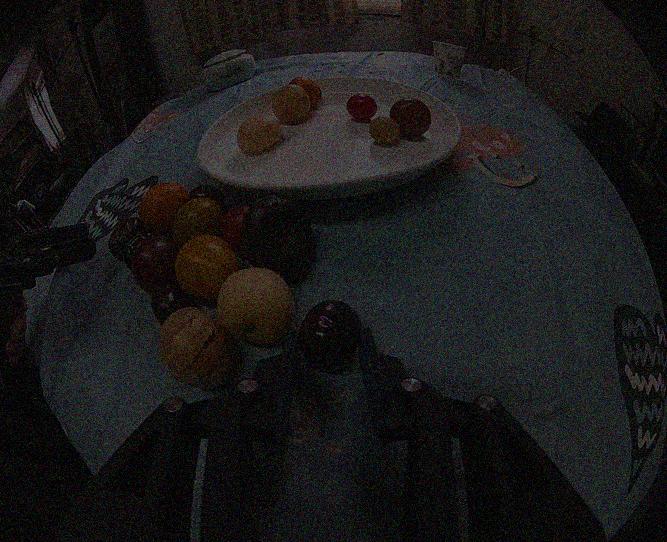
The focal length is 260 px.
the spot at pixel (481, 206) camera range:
16.8 centimetres.
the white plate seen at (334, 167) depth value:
19.9 centimetres.
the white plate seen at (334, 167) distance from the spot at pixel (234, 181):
8.4 centimetres.
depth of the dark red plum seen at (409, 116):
19.4 centimetres.
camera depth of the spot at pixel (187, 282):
12.9 centimetres.
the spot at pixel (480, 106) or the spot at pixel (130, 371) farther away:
The spot at pixel (480, 106).
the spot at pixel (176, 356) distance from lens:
9.3 centimetres.
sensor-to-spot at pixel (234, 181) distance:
15.8 centimetres.
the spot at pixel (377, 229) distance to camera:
16.6 centimetres.
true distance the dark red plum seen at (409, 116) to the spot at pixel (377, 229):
12.5 centimetres.
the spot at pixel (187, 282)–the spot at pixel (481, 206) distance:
20.9 centimetres.
